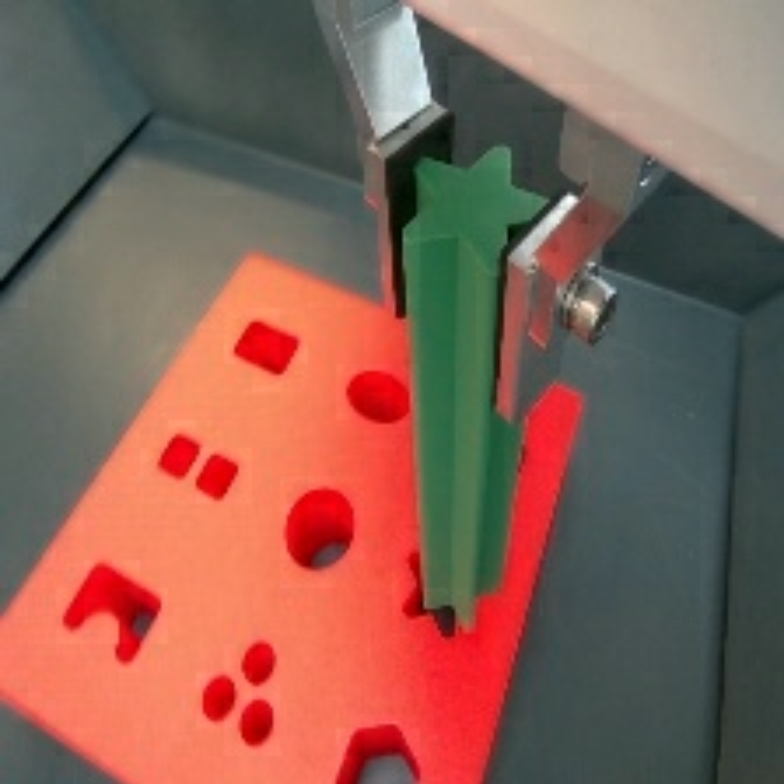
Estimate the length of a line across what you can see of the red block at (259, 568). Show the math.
Real size ≈ 22.4 cm
Opposite edges: (89, 493), (508, 678)
Apparent size = √((508 − 89)² + (678 − 493)²) = 458 px
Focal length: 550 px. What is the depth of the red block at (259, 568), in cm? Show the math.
Distance from the camera = focal length × real size / apparent size = 550 × 22.4 / 458 = 26.9 cm
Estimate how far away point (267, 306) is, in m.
0.34
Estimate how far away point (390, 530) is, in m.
0.28
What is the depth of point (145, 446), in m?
0.29
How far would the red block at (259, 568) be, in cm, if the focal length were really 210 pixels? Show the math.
Distance from the camera = focal length × real size / apparent size = 210 × 22.4 / 458 = 10.3 cm
